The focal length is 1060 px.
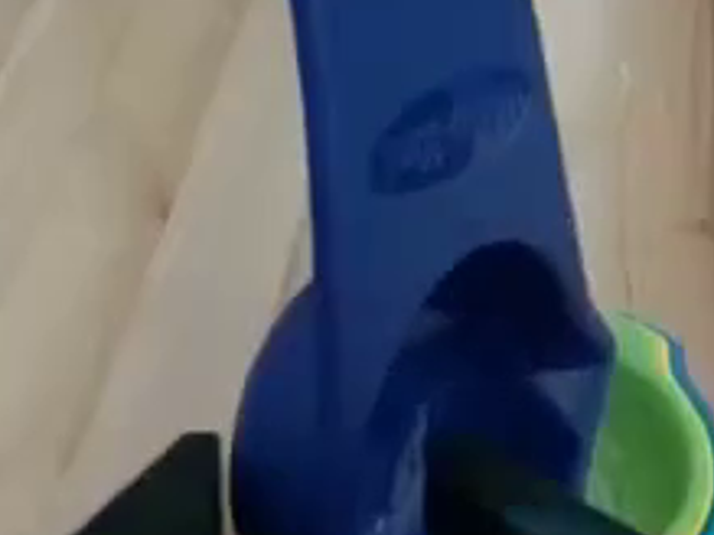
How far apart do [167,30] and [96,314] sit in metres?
0.142

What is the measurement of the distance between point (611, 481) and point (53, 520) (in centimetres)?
15.1

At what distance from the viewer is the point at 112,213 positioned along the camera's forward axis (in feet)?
1.184

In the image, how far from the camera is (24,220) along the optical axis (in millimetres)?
360

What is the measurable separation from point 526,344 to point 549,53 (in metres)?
0.307

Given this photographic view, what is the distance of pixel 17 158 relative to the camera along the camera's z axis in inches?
14.94

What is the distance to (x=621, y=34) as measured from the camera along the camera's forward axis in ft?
1.340

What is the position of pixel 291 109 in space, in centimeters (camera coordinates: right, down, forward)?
(-2.5, -5.8, 39.0)

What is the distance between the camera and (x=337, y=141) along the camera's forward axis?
0.282 feet

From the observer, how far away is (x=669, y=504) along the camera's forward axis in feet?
0.723

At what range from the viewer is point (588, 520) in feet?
0.280

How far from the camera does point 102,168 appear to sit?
1.231 feet

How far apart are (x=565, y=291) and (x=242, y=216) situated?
0.256m

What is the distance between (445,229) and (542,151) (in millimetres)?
15

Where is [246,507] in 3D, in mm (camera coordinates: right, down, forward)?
(-11, 23, 99)

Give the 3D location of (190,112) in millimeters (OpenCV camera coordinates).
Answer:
(-63, -58, 392)

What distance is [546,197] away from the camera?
104 mm
